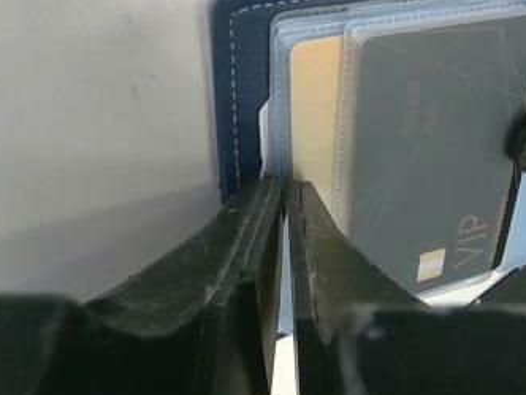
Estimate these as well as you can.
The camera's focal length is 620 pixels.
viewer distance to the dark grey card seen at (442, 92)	15.6 centimeters
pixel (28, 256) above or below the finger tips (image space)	below
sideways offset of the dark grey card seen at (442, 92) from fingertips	right: 4.0 centimeters
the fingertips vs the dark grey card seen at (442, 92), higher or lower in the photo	lower
